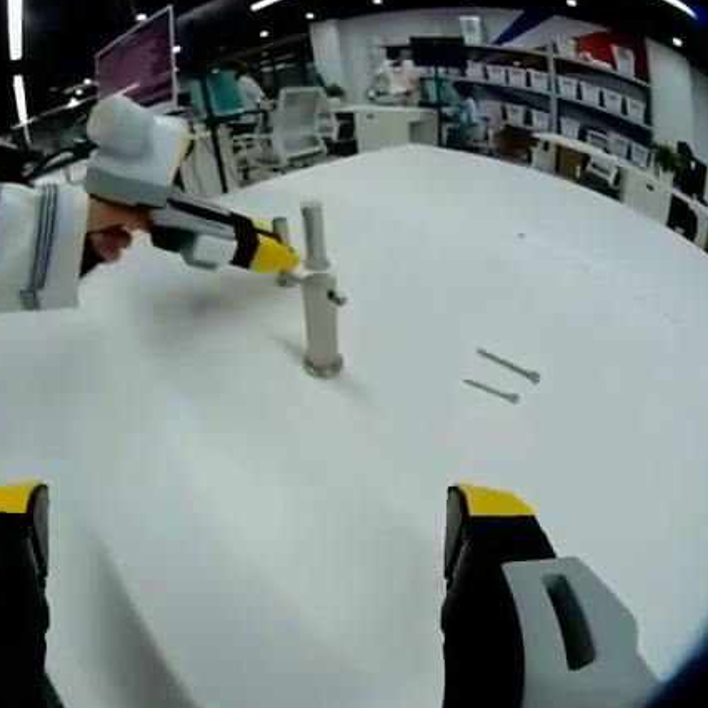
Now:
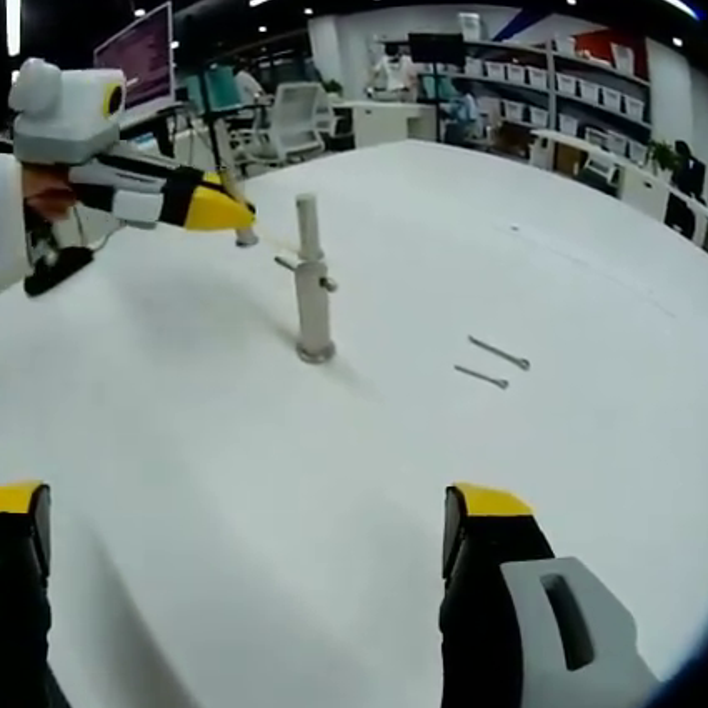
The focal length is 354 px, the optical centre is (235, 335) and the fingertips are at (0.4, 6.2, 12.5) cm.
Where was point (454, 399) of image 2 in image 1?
[462, 412]
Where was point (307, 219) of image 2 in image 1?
[313, 227]
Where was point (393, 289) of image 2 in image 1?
[401, 299]
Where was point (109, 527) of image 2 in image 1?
[109, 529]
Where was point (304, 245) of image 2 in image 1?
[310, 255]
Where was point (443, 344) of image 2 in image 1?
[452, 356]
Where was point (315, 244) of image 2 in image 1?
[321, 253]
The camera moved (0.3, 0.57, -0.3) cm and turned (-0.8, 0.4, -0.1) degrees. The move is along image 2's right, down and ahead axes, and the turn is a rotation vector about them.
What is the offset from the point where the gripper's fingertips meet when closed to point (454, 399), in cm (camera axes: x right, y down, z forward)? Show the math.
Match in image 1: (462, 412)
Lens distortion: too large to triangulate
Depth by eye ≈ 18.1 cm
Right of the camera ≈ 13.1 cm
Down from the camera ≈ 3.9 cm
From the fingertips = (right, down, depth) - fingertips = (13.1, 3.9, 18.1) - (0.4, 6.2, 12.5) = (12.7, -2.3, 5.6) cm
Would the fingertips close on that exact spot? no
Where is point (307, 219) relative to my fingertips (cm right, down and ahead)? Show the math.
Match in image 1: (313, 227)
Lens distortion: small
Without the rotation = (313, 227) rotated by (0.8, -0.4, 0.1) degrees = (311, 222)
Shift in x = 311 - 307 = 4 px, too small to triangulate
Depth by eye ≈ 31.5 cm
Right of the camera ≈ 6.7 cm
Down from the camera ≈ -10.9 cm
From the fingertips = (right, down, depth) - fingertips = (6.7, -10.9, 31.5) - (0.4, 6.2, 12.5) = (6.3, -17.1, 19.0) cm
Would the fingertips close on that exact spot? no
